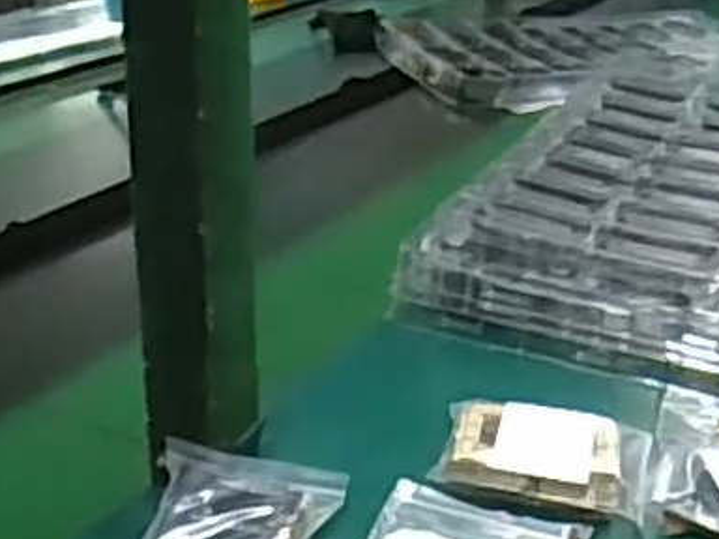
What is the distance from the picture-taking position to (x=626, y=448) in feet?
2.208

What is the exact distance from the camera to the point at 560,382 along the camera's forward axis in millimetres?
804

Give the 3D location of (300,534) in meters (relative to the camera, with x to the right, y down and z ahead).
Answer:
(-0.027, 0.125, 0.571)

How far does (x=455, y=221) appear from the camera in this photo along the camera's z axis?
0.821 metres

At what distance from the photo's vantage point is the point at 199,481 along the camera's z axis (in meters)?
0.577

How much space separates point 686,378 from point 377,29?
39.49 inches

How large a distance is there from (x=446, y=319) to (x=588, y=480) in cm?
22.4

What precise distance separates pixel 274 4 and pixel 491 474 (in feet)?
4.956

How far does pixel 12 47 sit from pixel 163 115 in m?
1.079

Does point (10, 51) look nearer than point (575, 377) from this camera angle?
No

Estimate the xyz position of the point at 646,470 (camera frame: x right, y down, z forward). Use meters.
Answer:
(0.158, 0.111, 0.653)

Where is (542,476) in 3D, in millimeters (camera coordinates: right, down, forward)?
(94, 106, 615)

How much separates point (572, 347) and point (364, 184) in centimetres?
39.3

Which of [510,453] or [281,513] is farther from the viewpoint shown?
[510,453]

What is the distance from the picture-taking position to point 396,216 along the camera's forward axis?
1065 mm

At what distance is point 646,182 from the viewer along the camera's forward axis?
937 mm

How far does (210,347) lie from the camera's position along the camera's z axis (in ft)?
1.887

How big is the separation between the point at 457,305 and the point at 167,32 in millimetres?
346

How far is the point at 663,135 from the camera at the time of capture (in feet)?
3.426

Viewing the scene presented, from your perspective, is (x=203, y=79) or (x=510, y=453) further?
(x=510, y=453)

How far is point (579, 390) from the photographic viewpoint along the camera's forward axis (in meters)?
0.795

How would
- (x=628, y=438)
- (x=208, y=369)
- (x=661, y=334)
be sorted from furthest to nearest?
1. (x=661, y=334)
2. (x=628, y=438)
3. (x=208, y=369)

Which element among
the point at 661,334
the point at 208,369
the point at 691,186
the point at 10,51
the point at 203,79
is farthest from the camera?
the point at 10,51
